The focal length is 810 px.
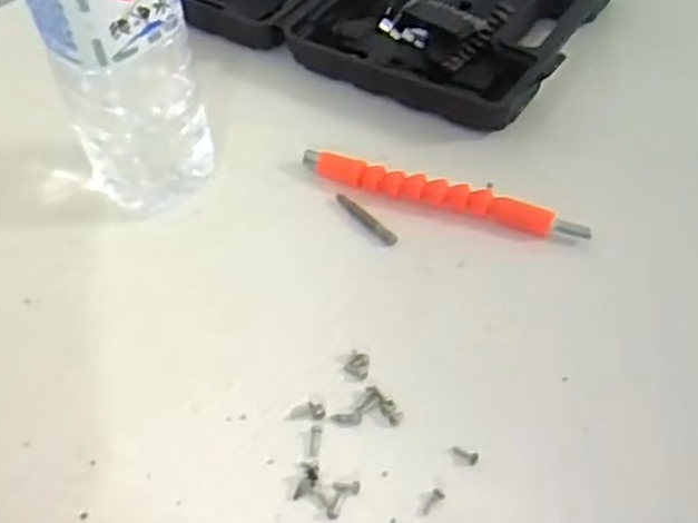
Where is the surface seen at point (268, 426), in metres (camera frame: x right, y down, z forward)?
(-0.037, 0.076, 0.374)

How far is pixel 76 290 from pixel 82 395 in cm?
6.7

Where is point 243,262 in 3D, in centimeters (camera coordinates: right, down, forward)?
(-5.7, 0.0, 44.2)

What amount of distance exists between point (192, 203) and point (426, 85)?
0.16 m

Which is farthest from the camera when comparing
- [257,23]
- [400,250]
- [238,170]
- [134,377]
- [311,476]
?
[257,23]

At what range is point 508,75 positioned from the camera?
51.6cm

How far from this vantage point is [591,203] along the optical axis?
0.45 metres

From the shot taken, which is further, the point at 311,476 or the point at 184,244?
the point at 184,244

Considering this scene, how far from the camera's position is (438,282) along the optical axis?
424 millimetres

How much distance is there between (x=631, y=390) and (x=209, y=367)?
0.20 meters

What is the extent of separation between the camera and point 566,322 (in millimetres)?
404

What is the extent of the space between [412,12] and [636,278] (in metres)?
0.26

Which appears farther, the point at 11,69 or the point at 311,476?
the point at 11,69

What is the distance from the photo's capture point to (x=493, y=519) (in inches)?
13.42

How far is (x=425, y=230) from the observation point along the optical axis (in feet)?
1.46

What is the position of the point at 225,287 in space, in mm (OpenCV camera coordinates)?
(-65, 14, 431)

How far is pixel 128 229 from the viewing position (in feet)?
1.51

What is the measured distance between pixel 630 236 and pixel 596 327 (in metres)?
0.06

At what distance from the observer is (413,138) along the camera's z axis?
1.641ft

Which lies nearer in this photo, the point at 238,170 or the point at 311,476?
the point at 311,476

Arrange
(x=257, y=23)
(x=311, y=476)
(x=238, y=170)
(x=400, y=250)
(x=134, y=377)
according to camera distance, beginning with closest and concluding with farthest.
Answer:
(x=311, y=476), (x=134, y=377), (x=400, y=250), (x=238, y=170), (x=257, y=23)

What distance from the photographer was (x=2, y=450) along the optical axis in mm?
372

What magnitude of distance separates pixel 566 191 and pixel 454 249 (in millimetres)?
77
